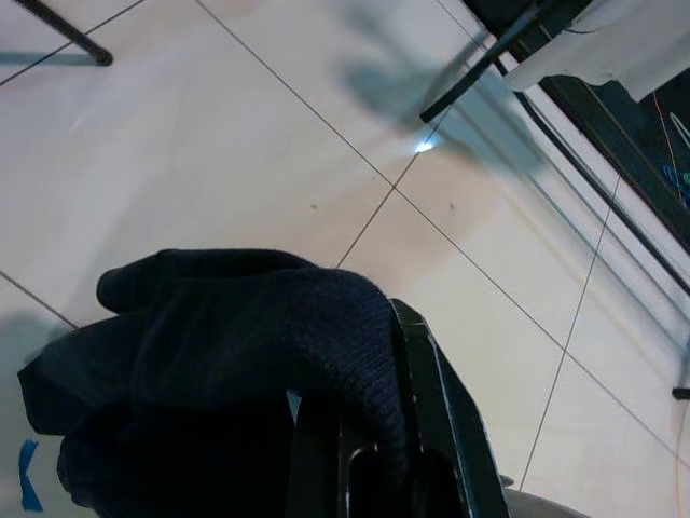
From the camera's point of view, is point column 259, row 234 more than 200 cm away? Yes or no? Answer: no
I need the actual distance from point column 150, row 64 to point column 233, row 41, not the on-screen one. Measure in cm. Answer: around 17.8 cm
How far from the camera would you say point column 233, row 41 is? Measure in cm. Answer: around 89.0 cm
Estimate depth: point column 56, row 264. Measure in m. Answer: around 0.654 m
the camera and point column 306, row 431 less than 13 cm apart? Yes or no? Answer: yes
